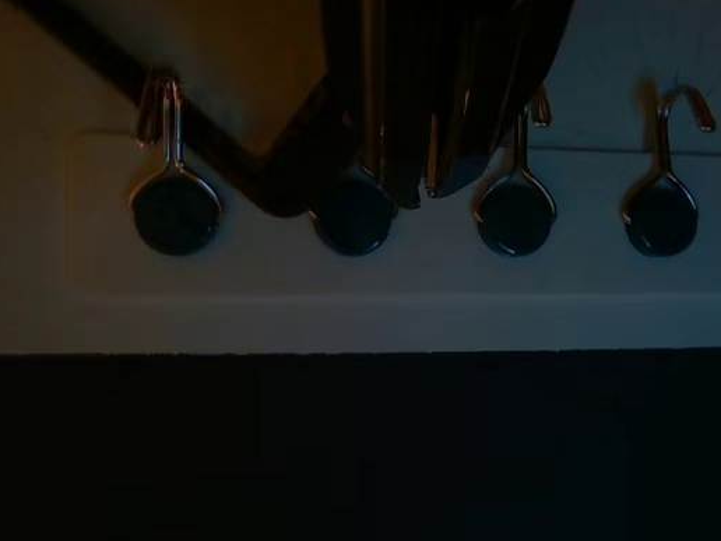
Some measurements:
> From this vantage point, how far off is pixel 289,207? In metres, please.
around 0.133 metres
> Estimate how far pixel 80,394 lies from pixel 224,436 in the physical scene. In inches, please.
around 1.4 inches
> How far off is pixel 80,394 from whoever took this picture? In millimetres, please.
around 135 millimetres
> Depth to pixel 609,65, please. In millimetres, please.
around 139 millimetres
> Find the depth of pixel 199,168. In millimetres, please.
around 132 millimetres
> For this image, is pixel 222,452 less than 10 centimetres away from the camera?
no
